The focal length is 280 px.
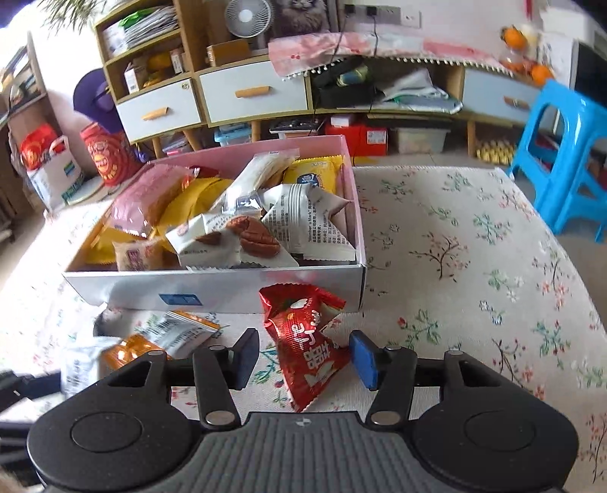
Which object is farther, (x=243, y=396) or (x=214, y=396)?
(x=243, y=396)

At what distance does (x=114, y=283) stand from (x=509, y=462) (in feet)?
0.77

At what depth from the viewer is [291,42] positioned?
0.71 metres

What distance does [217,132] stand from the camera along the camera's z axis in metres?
0.99

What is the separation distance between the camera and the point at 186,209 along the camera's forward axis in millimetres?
214

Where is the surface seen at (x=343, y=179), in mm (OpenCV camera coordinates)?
(38, -87, 266)

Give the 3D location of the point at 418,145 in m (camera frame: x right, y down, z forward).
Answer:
(0.433, -0.467, 0.944)

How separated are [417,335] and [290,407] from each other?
92mm

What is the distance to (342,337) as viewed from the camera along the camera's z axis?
17.6cm

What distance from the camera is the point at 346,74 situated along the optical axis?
0.73 metres

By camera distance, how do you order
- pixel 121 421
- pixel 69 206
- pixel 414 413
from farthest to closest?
pixel 69 206
pixel 414 413
pixel 121 421

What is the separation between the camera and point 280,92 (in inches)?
31.96

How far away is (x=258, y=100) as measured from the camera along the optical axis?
836mm

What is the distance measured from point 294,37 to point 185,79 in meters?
0.41

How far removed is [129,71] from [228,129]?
505 mm

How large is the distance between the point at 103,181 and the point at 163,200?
1437mm

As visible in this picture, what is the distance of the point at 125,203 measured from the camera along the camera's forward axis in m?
0.20

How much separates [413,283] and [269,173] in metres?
0.15

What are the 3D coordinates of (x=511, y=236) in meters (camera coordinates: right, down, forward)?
(0.202, -0.031, 0.220)

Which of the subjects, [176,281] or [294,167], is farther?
[294,167]

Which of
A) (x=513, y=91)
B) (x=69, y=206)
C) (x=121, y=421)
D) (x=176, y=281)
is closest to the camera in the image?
(x=121, y=421)

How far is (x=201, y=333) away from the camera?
0.18 meters

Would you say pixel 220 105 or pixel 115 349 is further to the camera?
pixel 220 105
